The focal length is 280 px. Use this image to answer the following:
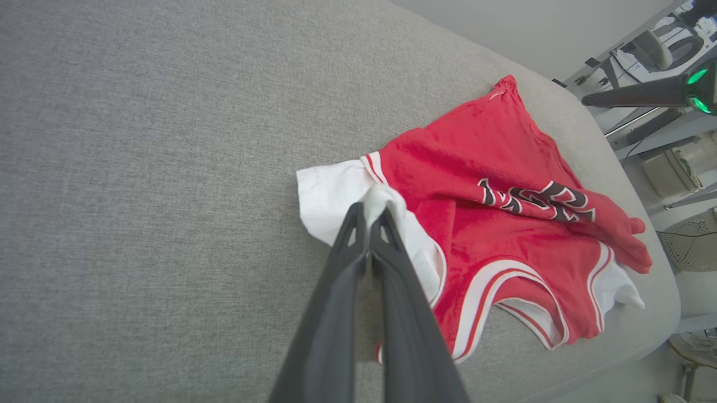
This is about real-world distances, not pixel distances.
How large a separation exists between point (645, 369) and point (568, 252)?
3.841 feet

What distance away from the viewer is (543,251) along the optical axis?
26.2 centimetres

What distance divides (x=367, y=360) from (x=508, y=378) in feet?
0.431

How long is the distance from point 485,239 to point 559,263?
103 millimetres

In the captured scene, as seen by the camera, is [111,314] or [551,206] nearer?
[111,314]

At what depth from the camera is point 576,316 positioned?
0.839 feet

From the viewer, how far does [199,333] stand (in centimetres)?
14.0

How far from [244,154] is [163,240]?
0.226 ft

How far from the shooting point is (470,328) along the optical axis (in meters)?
0.186

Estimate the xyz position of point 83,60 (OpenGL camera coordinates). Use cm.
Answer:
(-17.0, 8.0, -16.0)

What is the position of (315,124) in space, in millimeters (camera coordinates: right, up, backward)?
(-33, 52, -212)

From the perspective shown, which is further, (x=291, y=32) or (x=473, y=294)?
(x=291, y=32)

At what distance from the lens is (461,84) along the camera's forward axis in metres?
0.333

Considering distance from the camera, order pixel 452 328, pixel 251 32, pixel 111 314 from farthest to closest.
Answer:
pixel 251 32 → pixel 452 328 → pixel 111 314

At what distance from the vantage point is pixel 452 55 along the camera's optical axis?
365 millimetres

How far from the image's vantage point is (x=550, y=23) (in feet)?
2.022

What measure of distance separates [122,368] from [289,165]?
13.9cm

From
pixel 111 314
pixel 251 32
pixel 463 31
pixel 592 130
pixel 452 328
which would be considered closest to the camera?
pixel 111 314

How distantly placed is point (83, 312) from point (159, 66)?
0.152 metres

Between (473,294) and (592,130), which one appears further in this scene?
(592,130)

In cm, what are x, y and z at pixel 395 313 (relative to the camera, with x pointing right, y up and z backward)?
(0.9, -2.9, -6.3)

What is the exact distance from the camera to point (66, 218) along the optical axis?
0.428 feet

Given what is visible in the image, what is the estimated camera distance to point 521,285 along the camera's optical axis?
224mm
